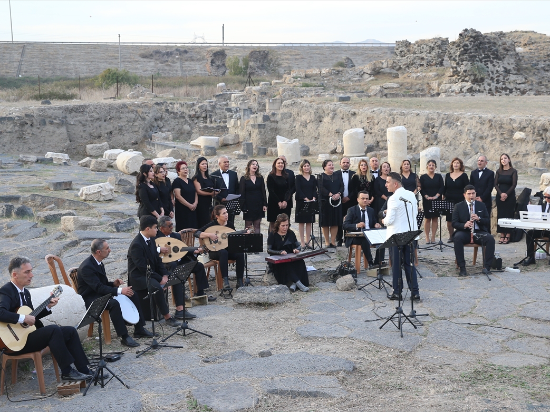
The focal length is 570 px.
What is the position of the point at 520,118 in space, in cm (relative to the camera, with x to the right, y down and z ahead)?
(731, -261, 1721)

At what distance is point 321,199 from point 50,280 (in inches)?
185

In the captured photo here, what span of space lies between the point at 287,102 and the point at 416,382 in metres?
20.9

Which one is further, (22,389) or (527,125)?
(527,125)

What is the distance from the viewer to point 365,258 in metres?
9.45

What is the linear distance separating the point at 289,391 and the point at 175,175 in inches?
512

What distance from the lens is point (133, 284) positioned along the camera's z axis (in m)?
7.03

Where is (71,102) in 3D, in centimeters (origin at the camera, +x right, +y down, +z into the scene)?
(-1034, -528, 2899)

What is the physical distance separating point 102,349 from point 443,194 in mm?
6943

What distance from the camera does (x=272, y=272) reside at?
873 centimetres

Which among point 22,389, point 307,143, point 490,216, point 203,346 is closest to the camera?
point 22,389

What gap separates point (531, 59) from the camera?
3090 cm

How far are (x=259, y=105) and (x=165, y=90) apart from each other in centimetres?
1201

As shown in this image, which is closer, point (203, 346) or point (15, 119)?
point (203, 346)

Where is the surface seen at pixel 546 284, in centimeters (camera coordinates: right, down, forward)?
(408, 119, 872)

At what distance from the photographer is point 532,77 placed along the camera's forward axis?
29911 mm

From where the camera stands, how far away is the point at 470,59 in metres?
28.9

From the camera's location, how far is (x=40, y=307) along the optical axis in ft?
17.8

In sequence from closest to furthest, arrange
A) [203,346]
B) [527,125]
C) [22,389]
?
[22,389] → [203,346] → [527,125]

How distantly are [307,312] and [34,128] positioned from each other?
2203 cm

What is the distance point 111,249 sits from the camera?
1045 cm

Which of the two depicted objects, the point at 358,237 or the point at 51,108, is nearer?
the point at 358,237

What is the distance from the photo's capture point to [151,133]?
2888cm
